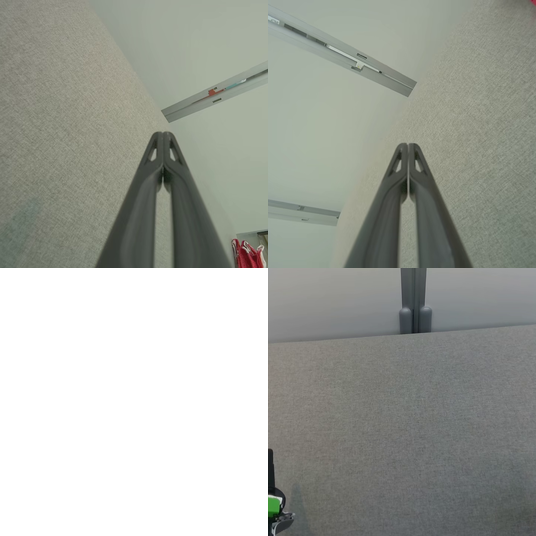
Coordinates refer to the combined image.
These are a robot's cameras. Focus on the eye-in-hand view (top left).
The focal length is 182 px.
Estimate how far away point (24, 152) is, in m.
0.148
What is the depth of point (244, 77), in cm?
67.6
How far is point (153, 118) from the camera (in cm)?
38.8
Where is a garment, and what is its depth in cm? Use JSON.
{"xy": [247, 255], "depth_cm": 50.6}
